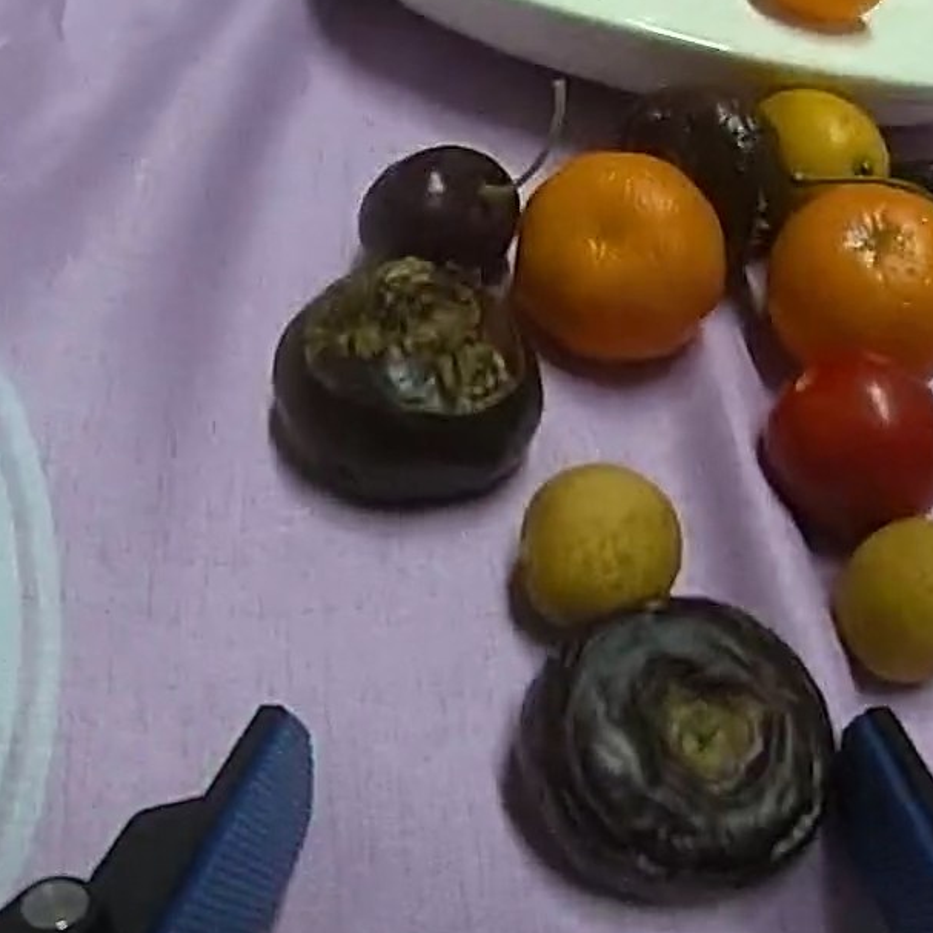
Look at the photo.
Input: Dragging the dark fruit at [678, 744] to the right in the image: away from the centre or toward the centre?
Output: away from the centre
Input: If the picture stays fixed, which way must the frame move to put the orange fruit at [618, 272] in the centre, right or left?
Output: right
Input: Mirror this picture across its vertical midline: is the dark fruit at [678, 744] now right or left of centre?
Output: left
